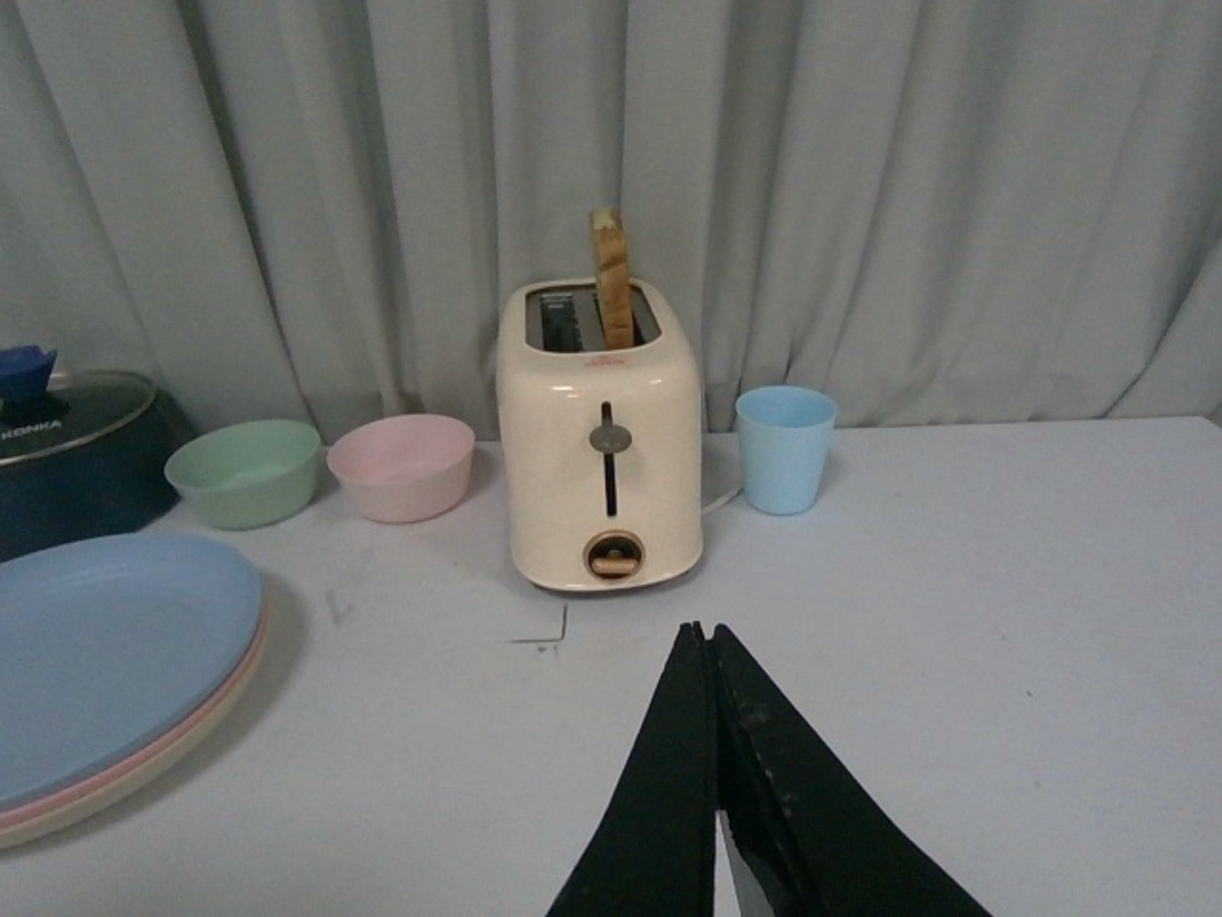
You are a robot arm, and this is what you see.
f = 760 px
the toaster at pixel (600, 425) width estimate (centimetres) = 13
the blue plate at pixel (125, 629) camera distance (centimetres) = 49
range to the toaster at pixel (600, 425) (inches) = 18
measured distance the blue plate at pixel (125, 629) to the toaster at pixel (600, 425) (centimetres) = 34
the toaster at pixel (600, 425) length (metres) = 0.18
